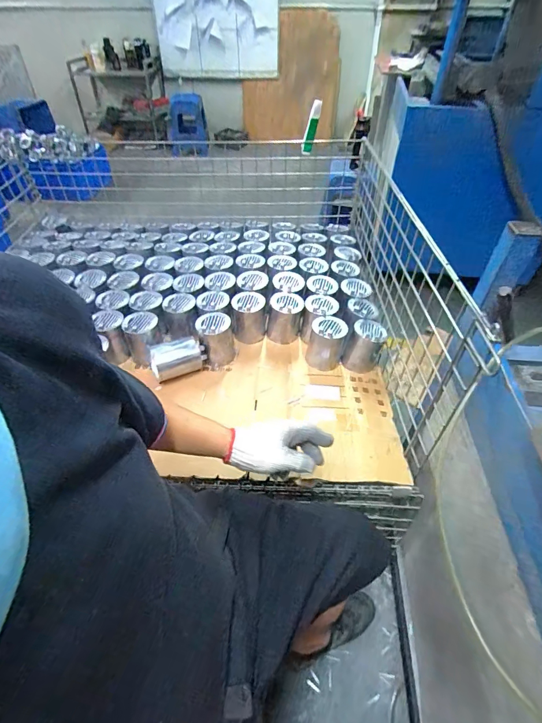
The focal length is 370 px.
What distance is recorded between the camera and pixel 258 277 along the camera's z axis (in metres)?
1.04

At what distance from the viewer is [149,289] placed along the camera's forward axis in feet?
3.35

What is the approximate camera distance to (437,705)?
29.40 inches

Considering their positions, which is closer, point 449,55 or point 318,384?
point 318,384

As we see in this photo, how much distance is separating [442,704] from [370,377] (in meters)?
0.68

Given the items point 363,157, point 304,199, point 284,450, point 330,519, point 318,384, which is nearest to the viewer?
point 284,450

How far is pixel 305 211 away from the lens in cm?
135.0

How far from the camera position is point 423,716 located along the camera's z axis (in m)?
0.77

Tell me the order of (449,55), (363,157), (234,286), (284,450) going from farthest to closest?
(449,55)
(363,157)
(234,286)
(284,450)

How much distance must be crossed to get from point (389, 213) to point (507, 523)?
696mm

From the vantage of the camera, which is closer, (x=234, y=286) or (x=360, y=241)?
(x=234, y=286)

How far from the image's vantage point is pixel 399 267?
33.87 inches

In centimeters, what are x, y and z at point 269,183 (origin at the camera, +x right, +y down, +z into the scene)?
(-0.5, -61.7, 129.4)

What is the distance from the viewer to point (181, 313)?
957 millimetres

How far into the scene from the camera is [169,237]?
1.25 meters

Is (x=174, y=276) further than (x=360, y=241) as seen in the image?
No

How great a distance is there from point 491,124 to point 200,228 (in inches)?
52.15

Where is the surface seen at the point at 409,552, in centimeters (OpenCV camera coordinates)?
(38.2, 52.5, 102.4)

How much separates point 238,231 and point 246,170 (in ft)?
0.66

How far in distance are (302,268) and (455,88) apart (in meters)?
1.14

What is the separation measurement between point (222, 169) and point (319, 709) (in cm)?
159.0

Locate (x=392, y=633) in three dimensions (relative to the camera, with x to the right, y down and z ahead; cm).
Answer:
(31.9, 71.0, 97.5)

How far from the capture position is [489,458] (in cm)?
58.7
